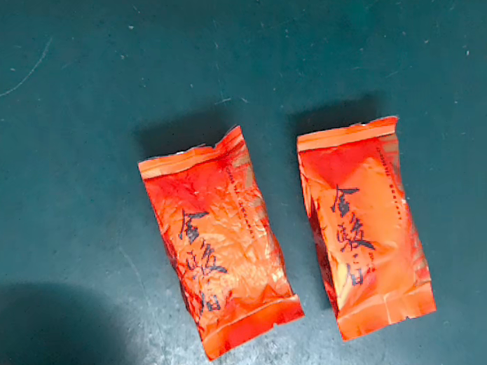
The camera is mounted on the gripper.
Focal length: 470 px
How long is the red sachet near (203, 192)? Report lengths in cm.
9.3
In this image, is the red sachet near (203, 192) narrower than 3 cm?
No.
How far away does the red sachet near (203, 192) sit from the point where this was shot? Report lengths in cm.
22.6
